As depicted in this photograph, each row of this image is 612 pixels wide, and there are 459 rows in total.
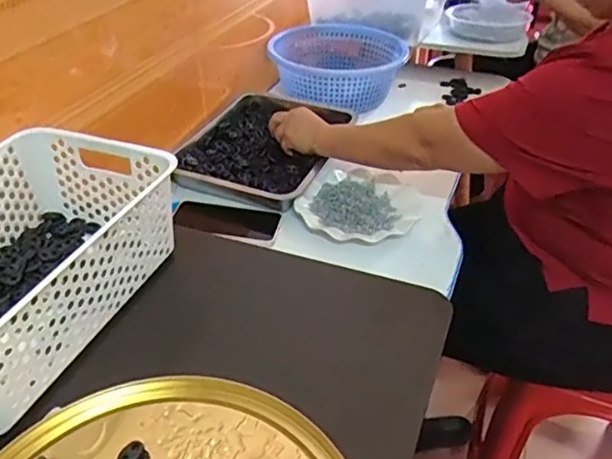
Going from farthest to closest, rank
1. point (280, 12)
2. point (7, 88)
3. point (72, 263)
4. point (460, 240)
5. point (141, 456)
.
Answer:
point (280, 12) > point (460, 240) > point (7, 88) > point (72, 263) > point (141, 456)

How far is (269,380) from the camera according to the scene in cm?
71.6

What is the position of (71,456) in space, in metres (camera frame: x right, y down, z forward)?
(-0.181, 0.176, 0.454)

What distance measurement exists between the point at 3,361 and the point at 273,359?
0.332m

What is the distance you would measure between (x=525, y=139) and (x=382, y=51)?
67.8cm

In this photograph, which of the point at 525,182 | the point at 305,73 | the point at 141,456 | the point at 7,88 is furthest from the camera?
the point at 305,73

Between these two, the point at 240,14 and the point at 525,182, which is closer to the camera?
the point at 525,182

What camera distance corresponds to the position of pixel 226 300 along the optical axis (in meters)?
0.701

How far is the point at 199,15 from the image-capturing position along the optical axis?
3.323 ft

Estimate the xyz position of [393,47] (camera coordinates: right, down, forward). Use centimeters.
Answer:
(19.2, -39.7, 128.1)

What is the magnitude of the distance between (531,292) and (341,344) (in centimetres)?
32.1

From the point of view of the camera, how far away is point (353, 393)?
2.282 ft

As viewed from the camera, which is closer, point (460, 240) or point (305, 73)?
point (460, 240)

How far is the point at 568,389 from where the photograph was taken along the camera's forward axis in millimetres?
928

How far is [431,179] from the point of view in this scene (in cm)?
91.5

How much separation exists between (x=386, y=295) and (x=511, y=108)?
0.936 ft

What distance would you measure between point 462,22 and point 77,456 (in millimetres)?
1253

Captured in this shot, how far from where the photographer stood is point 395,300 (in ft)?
2.087

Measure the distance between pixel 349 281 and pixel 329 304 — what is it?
0.134 feet

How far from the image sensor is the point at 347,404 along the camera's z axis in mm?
700

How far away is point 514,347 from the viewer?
2.948ft

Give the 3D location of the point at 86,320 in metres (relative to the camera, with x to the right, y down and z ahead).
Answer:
(-0.199, 0.082, 0.533)

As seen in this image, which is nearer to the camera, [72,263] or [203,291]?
[72,263]
